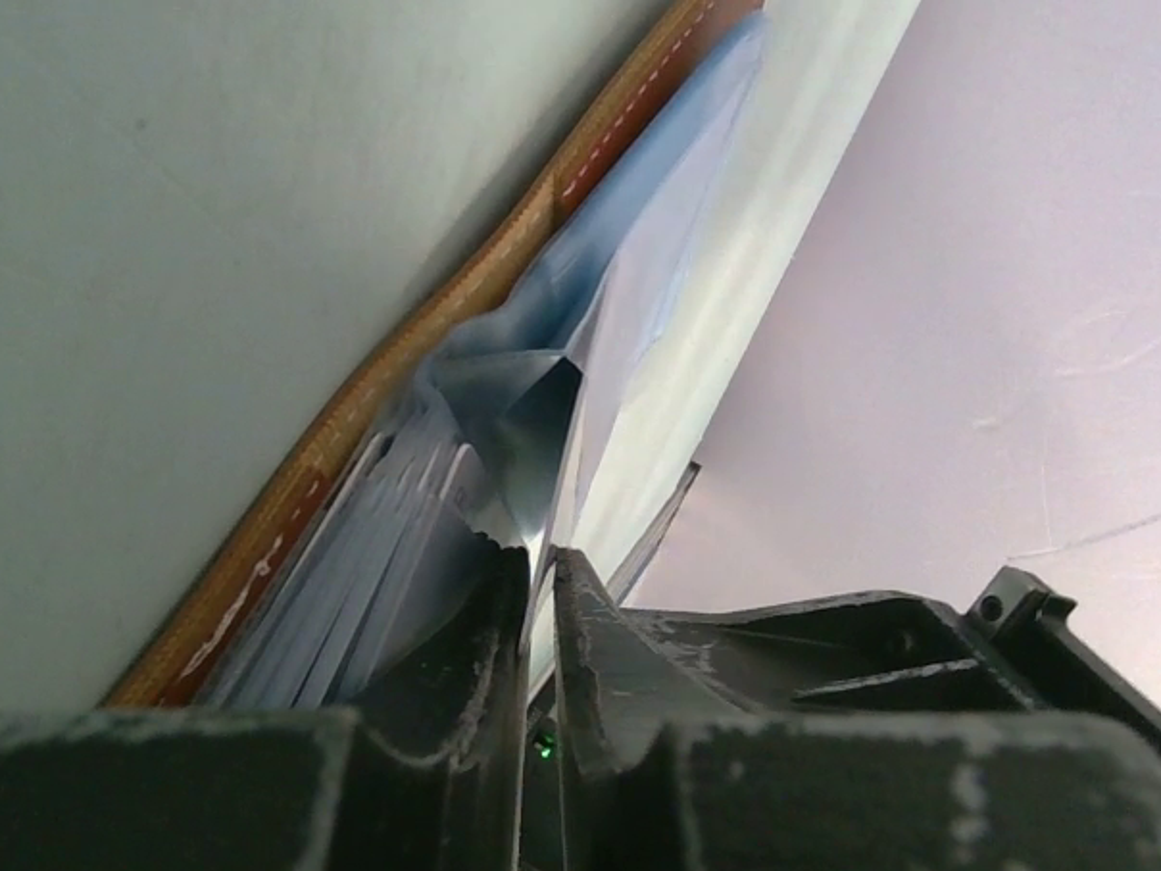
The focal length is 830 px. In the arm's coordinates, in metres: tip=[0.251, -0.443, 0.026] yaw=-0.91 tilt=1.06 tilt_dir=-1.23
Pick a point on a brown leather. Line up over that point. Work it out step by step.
Brown leather: pixel (172, 668)
Spot straight below the gripper: (465, 522)
Offset right in the image ≈ -0.043 m
Offset up in the image ≈ 0.062 m (measured parallel to the ground, though from here the point appears below the landing spot)
Image right, in the arm's axes = (cos(yaw), sin(yaw)) = (cos(-0.91), sin(-0.91)) = (0.614, -0.790)
Image up, in the arm's axes = (-sin(yaw), cos(yaw)) = (0.790, 0.614)
Move = offset right * image right + offset up * image up = -0.043 * (0.614, -0.790) + 0.062 * (0.790, 0.614) = (0.023, 0.072) m
New position = tip + move = (0.251, -0.443) + (0.023, 0.072) = (0.274, -0.371) m
Distance to move = sqrt(0.023^2 + 0.072^2) = 0.076 m
Already lined up (within 0.02 m)? 0.076 >= 0.02, so no
